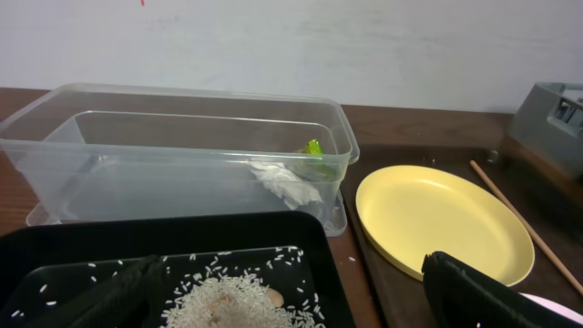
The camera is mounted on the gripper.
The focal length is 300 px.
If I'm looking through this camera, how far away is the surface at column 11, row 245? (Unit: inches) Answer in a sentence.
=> The estimated depth of the surface at column 11, row 245 from the camera is 9.0 in.
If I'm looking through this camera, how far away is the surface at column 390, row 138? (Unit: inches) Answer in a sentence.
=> The estimated depth of the surface at column 390, row 138 from the camera is 19.9 in.
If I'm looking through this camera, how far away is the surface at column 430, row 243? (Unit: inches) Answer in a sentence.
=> The estimated depth of the surface at column 430, row 243 from the camera is 12.3 in.
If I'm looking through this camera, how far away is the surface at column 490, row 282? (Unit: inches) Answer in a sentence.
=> The estimated depth of the surface at column 490, row 282 from the camera is 2.8 in.
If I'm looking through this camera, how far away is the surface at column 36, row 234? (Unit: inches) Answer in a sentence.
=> The estimated depth of the surface at column 36, row 234 from the camera is 9.3 in.
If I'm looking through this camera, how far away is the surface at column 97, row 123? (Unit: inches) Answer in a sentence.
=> The estimated depth of the surface at column 97, row 123 from the camera is 13.7 in.
